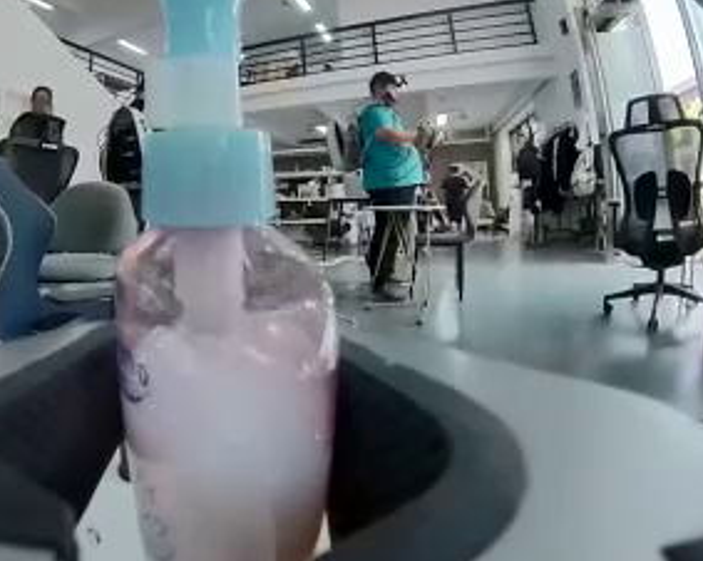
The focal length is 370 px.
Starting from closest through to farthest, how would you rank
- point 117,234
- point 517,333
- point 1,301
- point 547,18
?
point 1,301, point 117,234, point 517,333, point 547,18

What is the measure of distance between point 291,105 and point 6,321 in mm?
5871

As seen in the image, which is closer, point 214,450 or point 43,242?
point 214,450

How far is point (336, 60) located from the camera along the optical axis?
5.54m

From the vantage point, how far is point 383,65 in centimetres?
526.8

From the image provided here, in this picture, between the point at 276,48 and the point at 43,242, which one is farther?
the point at 276,48

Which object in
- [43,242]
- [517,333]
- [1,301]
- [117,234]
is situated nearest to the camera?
[1,301]

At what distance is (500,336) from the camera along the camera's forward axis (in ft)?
6.65

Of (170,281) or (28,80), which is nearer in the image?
(170,281)

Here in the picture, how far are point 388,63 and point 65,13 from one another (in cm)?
695.3

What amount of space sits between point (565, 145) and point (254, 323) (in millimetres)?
5157

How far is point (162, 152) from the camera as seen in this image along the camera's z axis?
61 millimetres

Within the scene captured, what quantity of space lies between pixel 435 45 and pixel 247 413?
20.619ft

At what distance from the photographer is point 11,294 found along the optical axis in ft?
1.98

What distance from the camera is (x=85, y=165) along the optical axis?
3.90 m

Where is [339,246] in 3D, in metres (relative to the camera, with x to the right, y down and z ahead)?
(-0.159, -0.443, 5.264)

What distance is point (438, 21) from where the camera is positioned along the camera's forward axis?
16.574 ft

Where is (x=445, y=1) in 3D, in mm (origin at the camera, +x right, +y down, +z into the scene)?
(1776, -4056, 4941)

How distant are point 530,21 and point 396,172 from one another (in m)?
4.33

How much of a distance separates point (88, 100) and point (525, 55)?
6.35 meters

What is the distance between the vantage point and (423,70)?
5.17m

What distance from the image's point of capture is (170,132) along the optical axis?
0.200ft

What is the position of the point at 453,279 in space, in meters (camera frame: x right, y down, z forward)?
(0.850, 0.008, 3.381)
